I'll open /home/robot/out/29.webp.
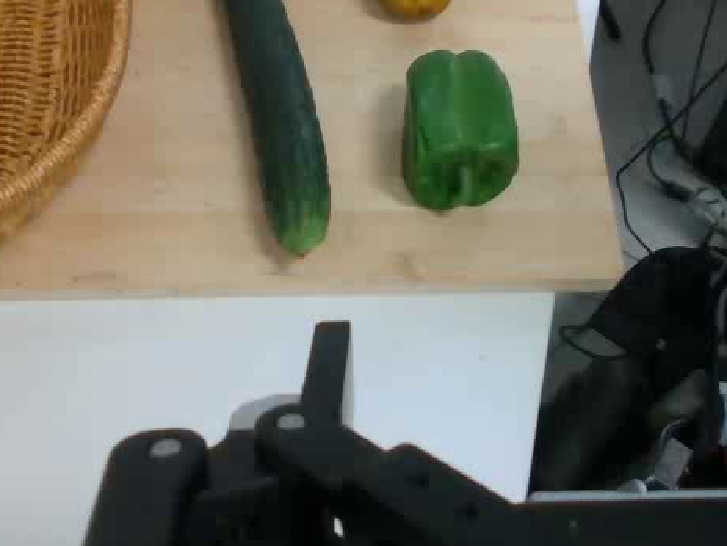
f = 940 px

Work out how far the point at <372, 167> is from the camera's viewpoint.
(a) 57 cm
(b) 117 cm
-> a
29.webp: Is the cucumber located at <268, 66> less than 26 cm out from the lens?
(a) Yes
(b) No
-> b
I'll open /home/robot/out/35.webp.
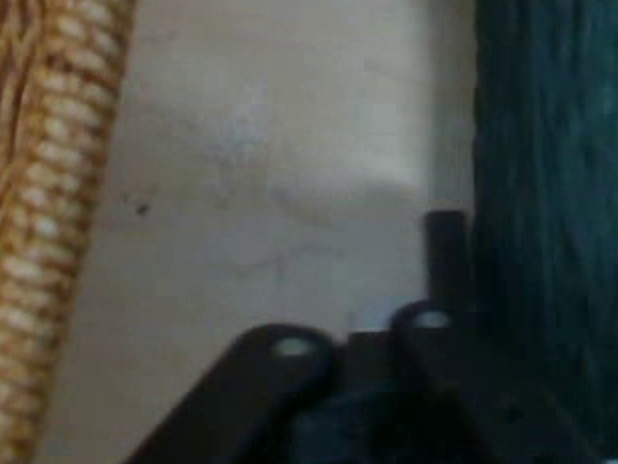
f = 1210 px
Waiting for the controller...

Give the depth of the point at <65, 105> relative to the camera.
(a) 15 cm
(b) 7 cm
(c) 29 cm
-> a
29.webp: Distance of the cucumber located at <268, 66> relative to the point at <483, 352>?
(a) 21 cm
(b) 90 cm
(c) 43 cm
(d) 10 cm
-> a
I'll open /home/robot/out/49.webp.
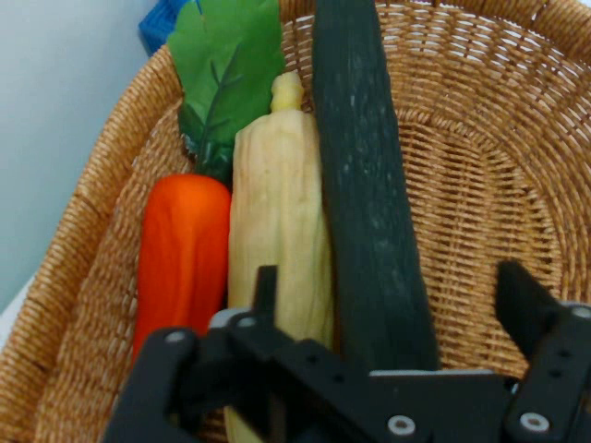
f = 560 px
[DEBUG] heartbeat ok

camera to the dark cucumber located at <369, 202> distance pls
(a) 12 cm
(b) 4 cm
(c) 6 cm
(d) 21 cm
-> d
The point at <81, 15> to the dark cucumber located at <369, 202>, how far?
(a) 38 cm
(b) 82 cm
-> a
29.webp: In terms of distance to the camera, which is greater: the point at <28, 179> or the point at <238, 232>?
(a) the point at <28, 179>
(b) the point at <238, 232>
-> b
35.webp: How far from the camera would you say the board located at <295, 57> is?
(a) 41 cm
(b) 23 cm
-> b
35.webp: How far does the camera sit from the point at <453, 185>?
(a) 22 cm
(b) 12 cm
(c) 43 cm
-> a
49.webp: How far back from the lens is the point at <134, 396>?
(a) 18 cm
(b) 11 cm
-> b
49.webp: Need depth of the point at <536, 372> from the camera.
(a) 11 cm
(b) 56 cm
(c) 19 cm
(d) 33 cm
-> a
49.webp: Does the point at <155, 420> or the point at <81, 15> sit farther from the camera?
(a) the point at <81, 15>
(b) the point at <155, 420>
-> a
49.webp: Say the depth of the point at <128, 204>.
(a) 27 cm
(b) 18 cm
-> a
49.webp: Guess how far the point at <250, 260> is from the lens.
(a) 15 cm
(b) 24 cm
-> b
